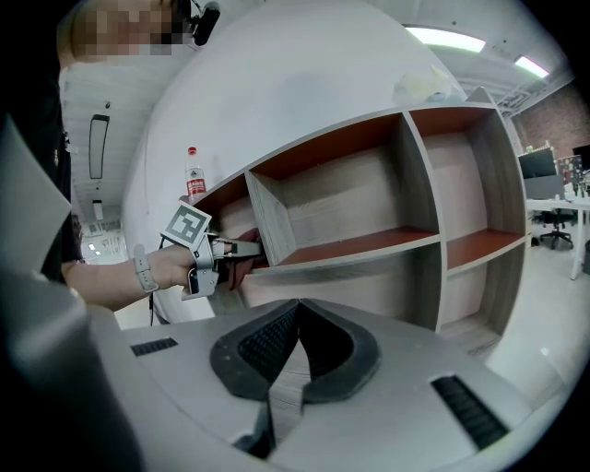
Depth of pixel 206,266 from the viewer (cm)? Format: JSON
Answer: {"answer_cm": 21.1}
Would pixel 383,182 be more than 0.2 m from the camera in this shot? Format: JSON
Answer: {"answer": true}
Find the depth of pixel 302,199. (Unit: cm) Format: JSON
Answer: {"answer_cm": 36.9}
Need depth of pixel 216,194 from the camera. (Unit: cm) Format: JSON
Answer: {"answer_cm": 33.8}
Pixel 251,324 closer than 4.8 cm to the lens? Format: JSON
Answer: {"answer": false}
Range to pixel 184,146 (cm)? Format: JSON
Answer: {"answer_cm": 53.8}
